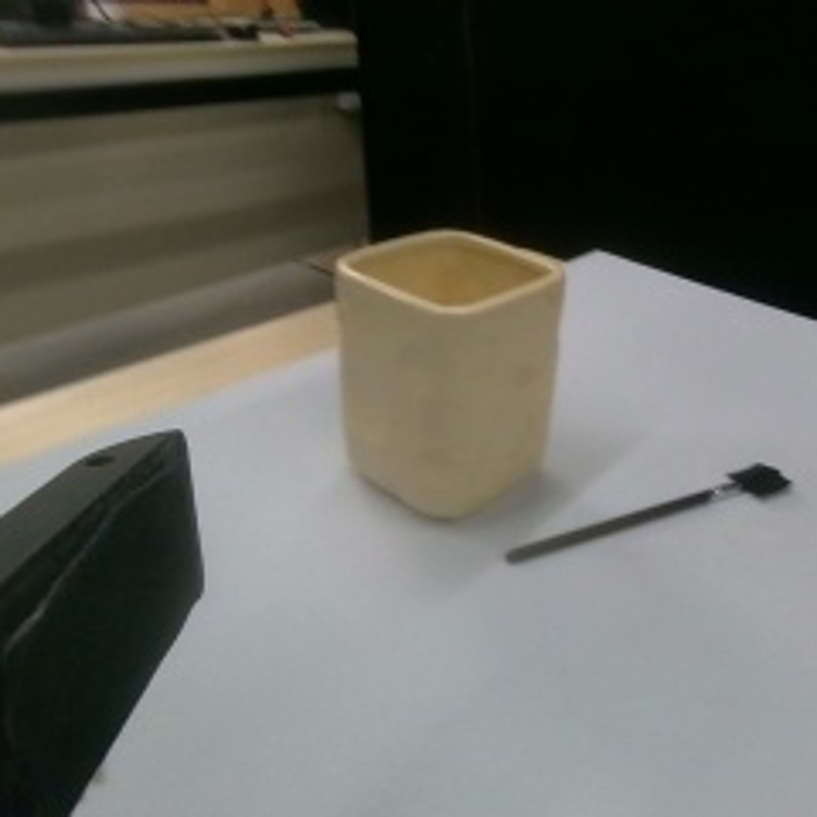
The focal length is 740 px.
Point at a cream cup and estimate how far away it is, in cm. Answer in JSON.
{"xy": [451, 369], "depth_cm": 30.0}
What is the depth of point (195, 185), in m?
1.51
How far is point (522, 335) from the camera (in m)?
0.32
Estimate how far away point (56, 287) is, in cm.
139.3
